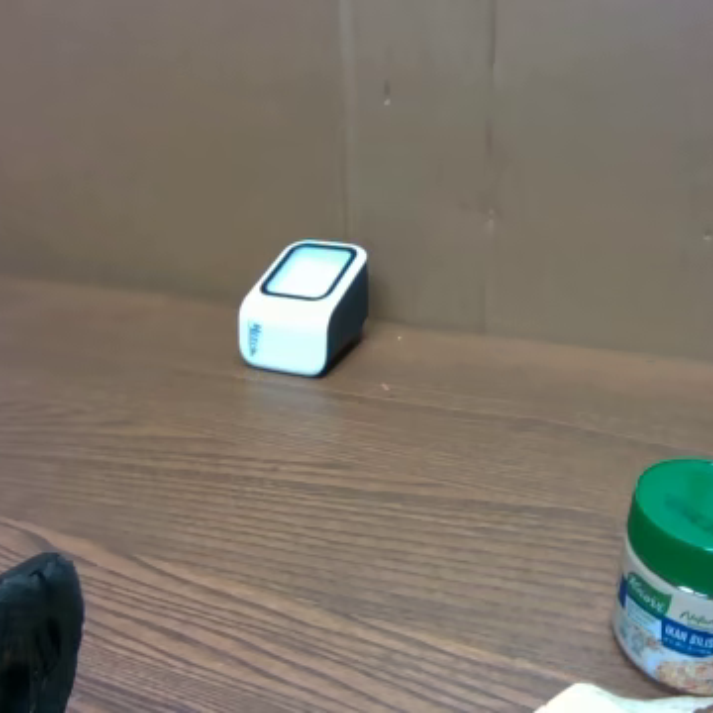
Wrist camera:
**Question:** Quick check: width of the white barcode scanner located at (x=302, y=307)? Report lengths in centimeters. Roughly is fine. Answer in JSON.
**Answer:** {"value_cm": 12}

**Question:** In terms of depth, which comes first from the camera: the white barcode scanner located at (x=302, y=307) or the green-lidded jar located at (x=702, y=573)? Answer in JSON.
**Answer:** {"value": "green-lidded jar"}

